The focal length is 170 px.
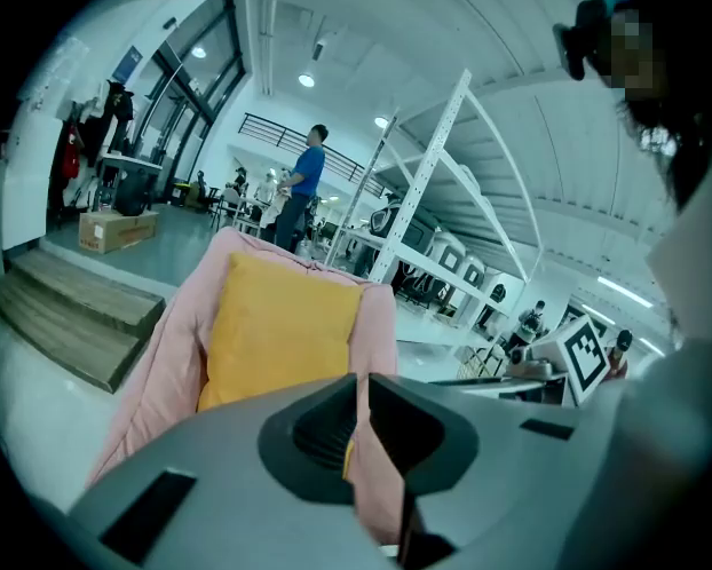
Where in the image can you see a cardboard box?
[113, 229]

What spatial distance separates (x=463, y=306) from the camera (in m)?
2.048

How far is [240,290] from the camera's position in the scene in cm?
34.5

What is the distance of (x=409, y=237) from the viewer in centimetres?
79.6

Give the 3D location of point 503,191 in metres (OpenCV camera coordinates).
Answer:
(1.114, -0.719, 0.985)

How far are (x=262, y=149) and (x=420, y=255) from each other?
624.8cm

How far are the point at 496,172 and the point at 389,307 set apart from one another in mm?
1211

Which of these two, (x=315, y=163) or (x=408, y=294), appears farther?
(x=408, y=294)

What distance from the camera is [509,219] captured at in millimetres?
1259

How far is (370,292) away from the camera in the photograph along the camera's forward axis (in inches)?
23.58

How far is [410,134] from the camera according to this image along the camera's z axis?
0.949 metres

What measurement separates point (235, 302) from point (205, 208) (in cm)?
487.0

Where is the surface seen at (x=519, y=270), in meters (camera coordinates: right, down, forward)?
(1.443, -0.134, 1.190)

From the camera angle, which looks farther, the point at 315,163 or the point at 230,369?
the point at 315,163

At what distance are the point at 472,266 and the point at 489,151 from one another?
30.79 inches

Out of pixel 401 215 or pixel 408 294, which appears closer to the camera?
pixel 401 215

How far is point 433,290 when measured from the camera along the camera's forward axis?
1742 millimetres

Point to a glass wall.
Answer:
(188, 99)

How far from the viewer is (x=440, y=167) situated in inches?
23.64
